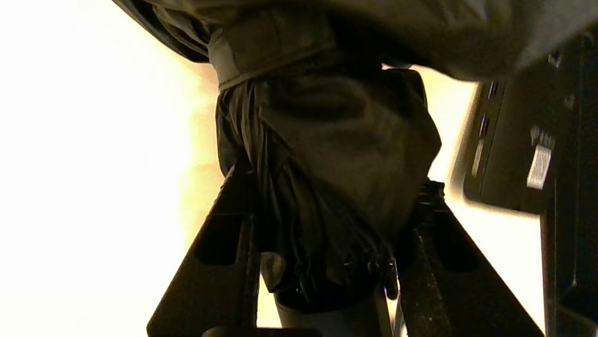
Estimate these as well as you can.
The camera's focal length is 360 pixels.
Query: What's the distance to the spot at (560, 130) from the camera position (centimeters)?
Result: 28.5
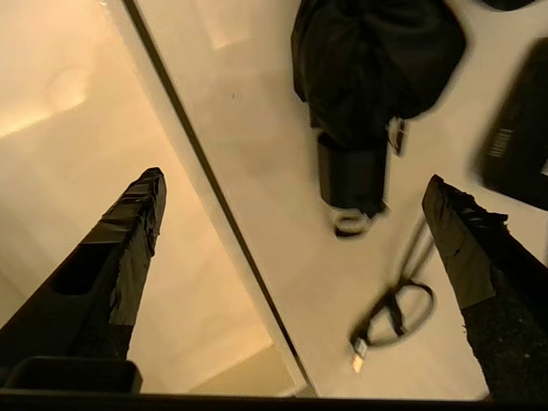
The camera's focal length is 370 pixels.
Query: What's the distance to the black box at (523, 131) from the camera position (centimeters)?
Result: 27.2
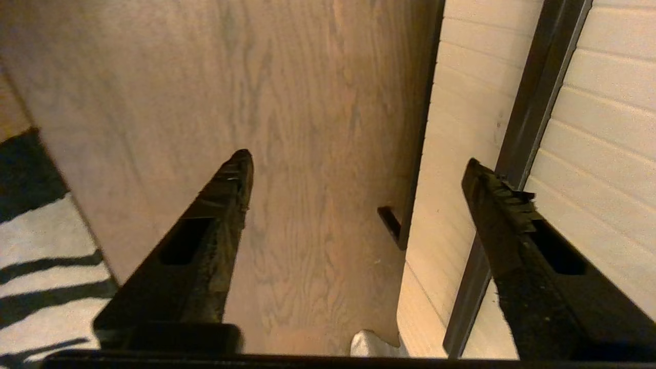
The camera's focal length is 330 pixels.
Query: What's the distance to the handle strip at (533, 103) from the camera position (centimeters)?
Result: 21.3
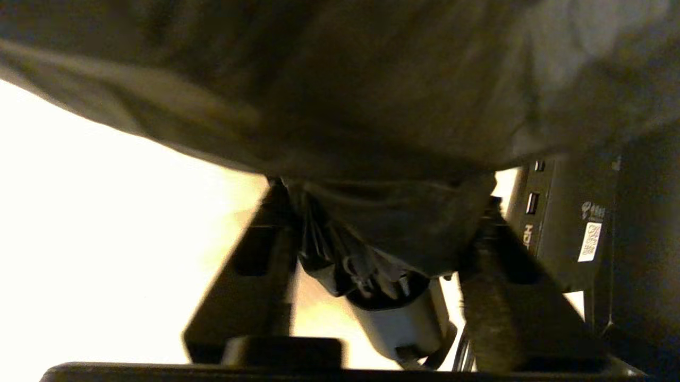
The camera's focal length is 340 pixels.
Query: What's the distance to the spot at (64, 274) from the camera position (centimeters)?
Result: 17.9
